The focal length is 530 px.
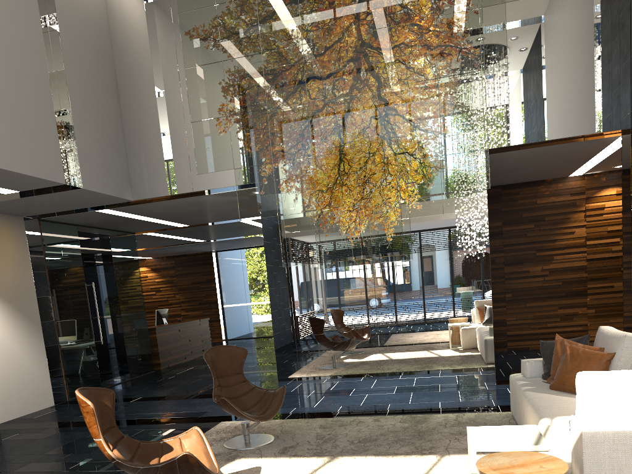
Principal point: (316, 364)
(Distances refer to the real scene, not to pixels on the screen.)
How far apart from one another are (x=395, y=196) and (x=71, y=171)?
3.69 meters

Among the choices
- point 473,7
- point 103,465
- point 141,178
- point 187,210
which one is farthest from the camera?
point 187,210

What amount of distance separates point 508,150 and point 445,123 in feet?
4.49

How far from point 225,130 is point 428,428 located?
3909 millimetres

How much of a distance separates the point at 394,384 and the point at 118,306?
5702 mm

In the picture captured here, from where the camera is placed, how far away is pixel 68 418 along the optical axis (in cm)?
700

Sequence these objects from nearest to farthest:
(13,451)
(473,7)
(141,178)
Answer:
(473,7) < (13,451) < (141,178)

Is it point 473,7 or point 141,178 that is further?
point 141,178

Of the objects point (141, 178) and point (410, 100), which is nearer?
point (410, 100)

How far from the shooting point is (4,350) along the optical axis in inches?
285

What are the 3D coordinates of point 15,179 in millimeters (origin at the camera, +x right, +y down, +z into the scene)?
(-3147, -1934, 5566)

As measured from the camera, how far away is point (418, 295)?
6626 millimetres

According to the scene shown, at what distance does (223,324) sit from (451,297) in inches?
446

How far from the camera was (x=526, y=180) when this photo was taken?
8659 millimetres

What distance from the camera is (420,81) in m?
5.38

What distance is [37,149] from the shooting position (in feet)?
18.3

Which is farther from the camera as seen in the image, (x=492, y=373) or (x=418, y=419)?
(x=492, y=373)

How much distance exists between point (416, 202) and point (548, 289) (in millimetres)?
3773

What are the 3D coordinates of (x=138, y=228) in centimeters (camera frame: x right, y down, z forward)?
(-331, -255, 993)

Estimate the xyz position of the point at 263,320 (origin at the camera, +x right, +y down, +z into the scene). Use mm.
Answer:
(-1656, -1407, 16703)

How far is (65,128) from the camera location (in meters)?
6.01

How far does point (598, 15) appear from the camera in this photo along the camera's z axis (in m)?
5.73

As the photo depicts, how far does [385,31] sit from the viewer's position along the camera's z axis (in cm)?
538
